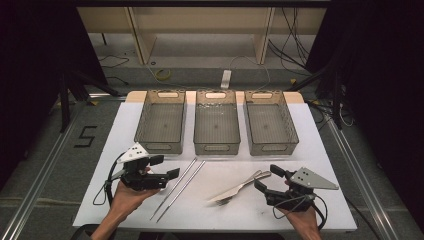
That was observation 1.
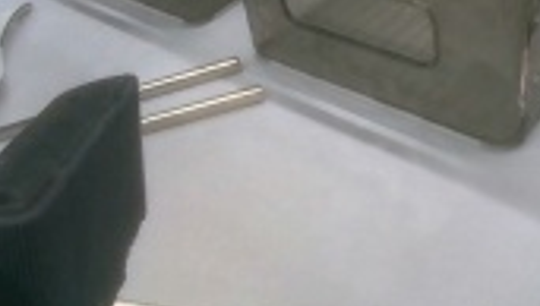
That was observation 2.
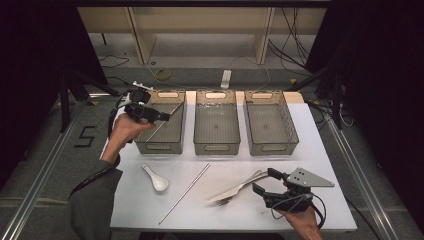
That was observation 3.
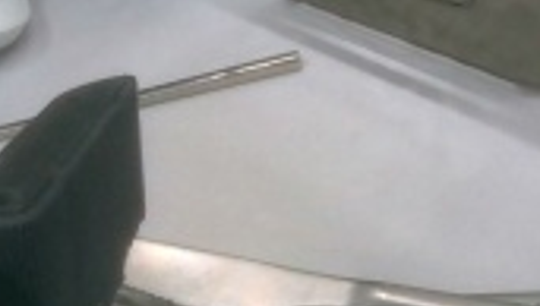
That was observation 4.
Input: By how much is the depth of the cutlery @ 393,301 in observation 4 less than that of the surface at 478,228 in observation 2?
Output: 52 mm
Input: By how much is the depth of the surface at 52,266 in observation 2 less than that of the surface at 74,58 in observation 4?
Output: 276 mm
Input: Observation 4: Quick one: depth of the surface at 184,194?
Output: 268 mm
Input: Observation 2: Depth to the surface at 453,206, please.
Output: 264 mm
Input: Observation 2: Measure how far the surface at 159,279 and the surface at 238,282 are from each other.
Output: 31 mm
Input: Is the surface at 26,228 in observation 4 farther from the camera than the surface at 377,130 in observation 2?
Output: no
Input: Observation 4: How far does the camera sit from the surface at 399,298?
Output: 202 mm
